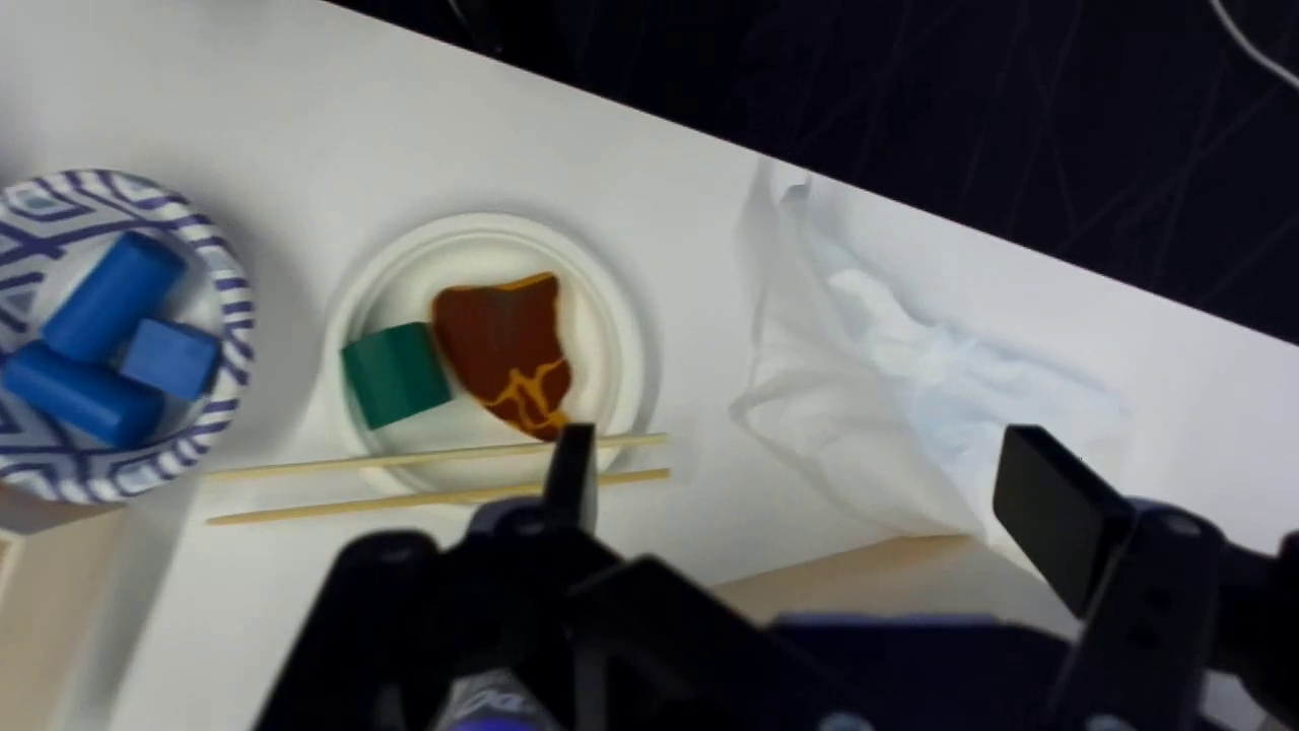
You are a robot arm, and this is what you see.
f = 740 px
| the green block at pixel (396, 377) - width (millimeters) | 43 |
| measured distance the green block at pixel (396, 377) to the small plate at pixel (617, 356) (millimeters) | 102 |
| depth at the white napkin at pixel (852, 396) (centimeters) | 36.5 |
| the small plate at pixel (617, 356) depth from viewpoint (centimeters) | 35.7 |
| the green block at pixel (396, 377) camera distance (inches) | 13.3 |
